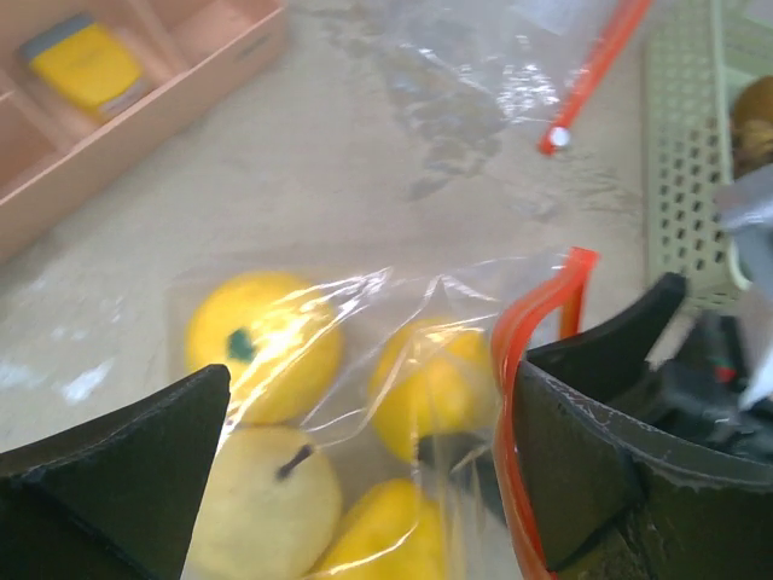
In a per-half count of items, which half's total, right or left, does the yellow fruit at column 263, row 325 not add to?
Answer: Right
To set a sponge in the opposite half of the image from the yellow fruit at column 263, row 325, should the robot put it in the right or left half?
Answer: Right
